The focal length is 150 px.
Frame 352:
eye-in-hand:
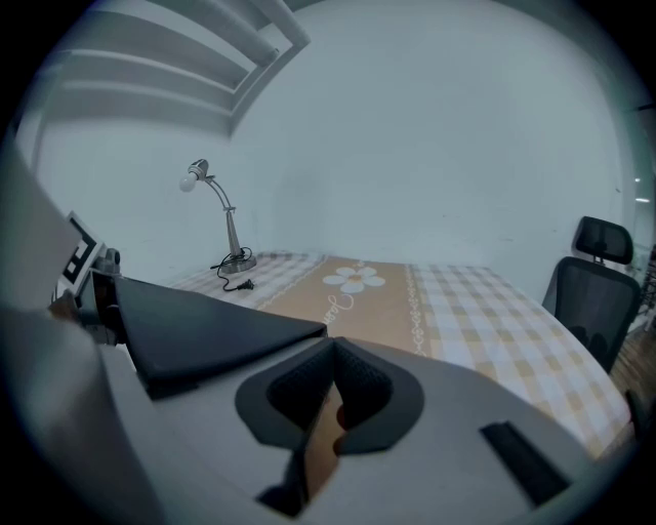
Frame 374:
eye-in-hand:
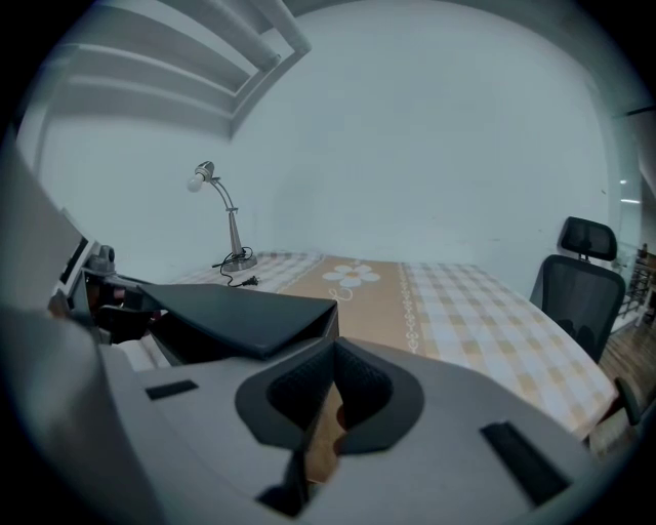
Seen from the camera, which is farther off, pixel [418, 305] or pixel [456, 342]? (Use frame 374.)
pixel [418, 305]
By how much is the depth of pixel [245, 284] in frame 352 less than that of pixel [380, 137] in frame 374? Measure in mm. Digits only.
84
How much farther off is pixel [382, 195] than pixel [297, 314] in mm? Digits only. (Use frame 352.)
213
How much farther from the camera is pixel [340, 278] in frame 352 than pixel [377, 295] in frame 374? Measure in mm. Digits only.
101
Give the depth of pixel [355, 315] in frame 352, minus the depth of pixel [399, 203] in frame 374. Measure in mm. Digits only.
-254
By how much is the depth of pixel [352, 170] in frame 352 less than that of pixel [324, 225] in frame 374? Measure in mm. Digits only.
137
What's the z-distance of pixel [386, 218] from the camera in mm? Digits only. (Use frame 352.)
527
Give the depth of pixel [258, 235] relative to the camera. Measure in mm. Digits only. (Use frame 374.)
782
